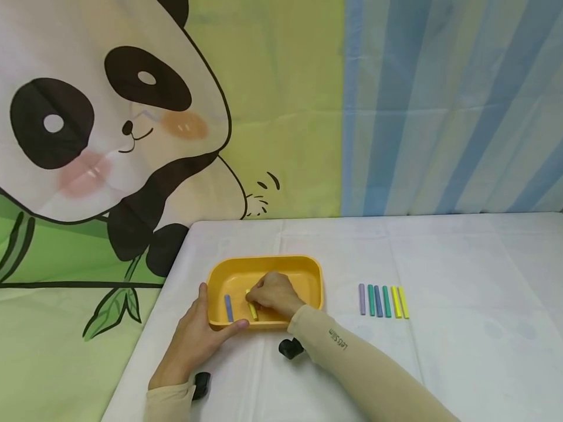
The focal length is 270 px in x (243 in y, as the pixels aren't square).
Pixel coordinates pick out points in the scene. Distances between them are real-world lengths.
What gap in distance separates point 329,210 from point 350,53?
42.0 centimetres

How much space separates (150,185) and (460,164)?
2.246ft

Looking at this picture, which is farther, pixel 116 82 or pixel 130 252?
pixel 130 252

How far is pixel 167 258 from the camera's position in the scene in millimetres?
714

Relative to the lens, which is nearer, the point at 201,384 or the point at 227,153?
the point at 201,384

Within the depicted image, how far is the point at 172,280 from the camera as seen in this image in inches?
27.11

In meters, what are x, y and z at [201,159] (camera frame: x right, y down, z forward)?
(-0.184, -0.132, 0.648)

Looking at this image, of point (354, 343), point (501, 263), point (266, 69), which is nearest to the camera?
point (354, 343)

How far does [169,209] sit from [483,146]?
2.455 ft

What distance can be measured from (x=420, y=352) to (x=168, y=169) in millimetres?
662

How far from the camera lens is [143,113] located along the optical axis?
22.59 inches

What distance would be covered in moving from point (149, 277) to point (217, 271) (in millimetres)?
158

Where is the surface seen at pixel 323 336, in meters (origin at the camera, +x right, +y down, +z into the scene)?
(0.064, 0.210, 0.411)

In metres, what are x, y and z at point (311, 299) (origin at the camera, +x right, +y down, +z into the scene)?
(0.066, 0.215, 0.598)

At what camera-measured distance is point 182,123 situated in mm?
582

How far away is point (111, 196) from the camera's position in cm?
55.1

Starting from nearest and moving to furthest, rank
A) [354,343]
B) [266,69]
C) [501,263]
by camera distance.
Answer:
[354,343]
[266,69]
[501,263]

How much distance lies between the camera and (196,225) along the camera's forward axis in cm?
82.9

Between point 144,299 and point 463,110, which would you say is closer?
point 463,110

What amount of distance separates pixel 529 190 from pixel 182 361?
850mm

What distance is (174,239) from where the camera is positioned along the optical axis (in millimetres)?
743

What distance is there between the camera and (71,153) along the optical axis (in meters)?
0.48

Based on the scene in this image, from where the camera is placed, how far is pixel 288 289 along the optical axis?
0.53m
